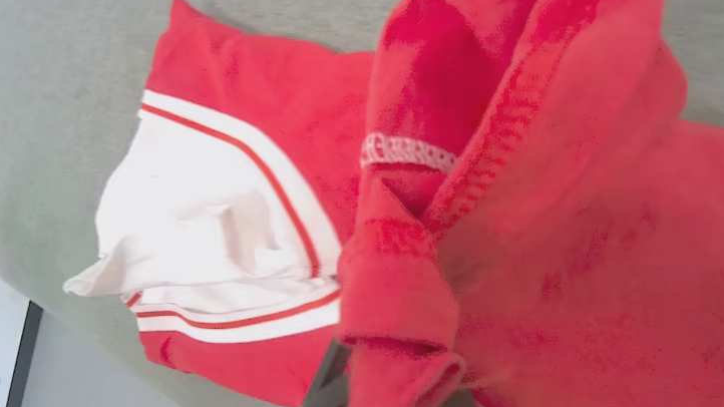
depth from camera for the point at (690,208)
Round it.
About 14 centimetres.
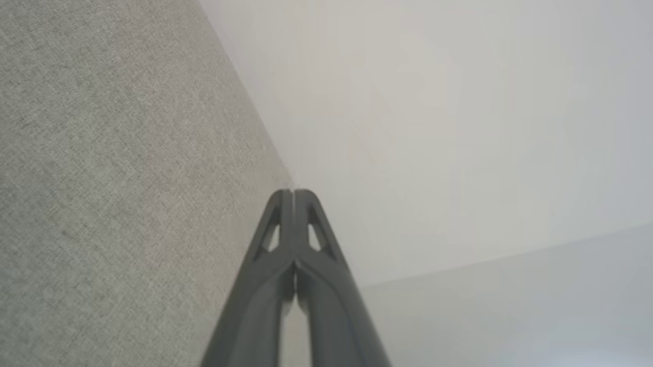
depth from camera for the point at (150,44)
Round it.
About 25 centimetres.
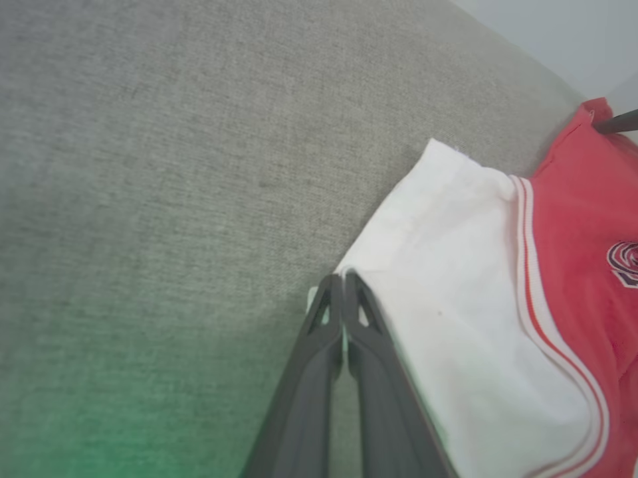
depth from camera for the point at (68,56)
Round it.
About 10 centimetres.
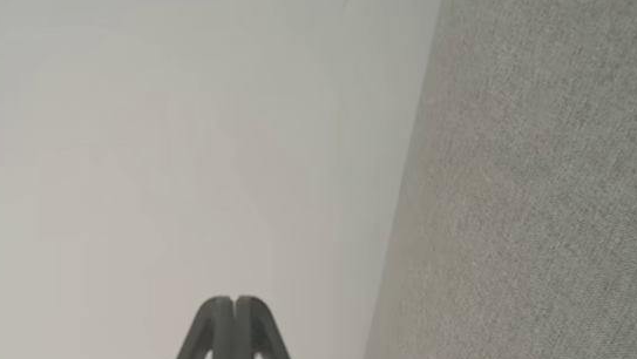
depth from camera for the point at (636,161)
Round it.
About 19 centimetres.
